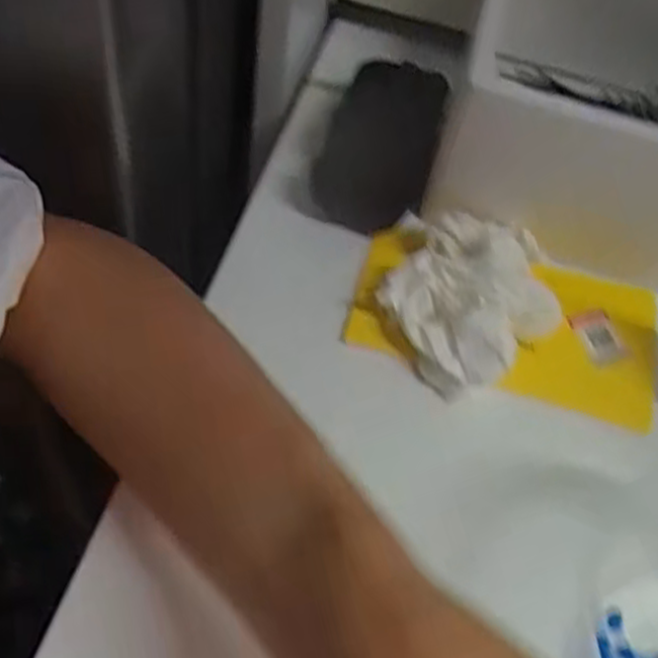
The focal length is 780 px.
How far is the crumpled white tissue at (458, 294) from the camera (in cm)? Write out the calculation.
Opposite edges: (420, 222), (505, 374)
Actual size ≈ 7.6 cm
Apparent size = √((505 − 420)² + (374 − 222)²) = 174 px
Depth = focal length × actual size / apparent size = 780 × 7.6 / 174 = 34.1 cm
